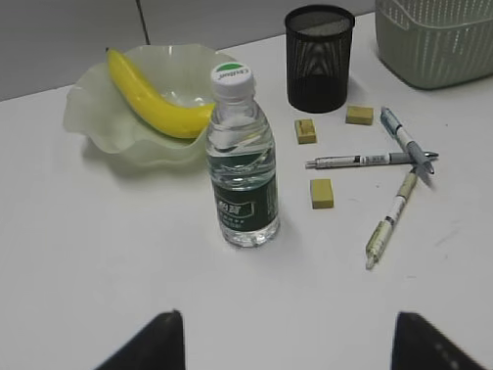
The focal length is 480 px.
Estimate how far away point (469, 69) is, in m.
0.604
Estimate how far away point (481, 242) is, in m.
0.450
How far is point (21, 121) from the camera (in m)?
0.611
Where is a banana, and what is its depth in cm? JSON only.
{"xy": [176, 121], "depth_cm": 54.9}
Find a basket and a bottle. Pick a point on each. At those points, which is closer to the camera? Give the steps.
Basket: pixel (435, 43), depth: about 56.4 cm
Bottle: pixel (240, 139), depth: about 36.5 cm
Depths: 36.5 < 56.4
Closer: bottle
